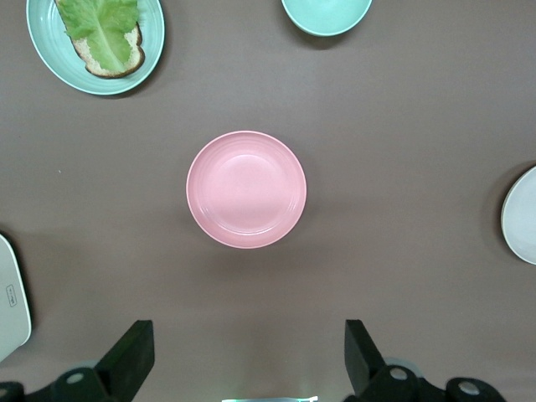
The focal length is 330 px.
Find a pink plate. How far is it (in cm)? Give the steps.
Position in the image: (246, 188)
Opposite edges: (188, 180), (305, 199)
Size in the image = √((305 − 188)² + (199 − 180)²) = 119 px
Physical size ≈ 19.7 cm
Depth = focal length × physical size / size in the image = 330 × 19.7 / 119 = 54.6 cm
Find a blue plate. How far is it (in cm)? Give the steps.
Position in the image: (319, 17)
Opposite edges: (291, 18), (361, 18)
Size in the image = 361 − 291 = 70 px
Physical size ≈ 10.2 cm
Depth = focal length × physical size / size in the image = 330 × 10.2 / 70 = 48.1 cm
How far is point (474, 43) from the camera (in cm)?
51.5
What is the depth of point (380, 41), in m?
0.511
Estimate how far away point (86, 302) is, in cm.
59.6
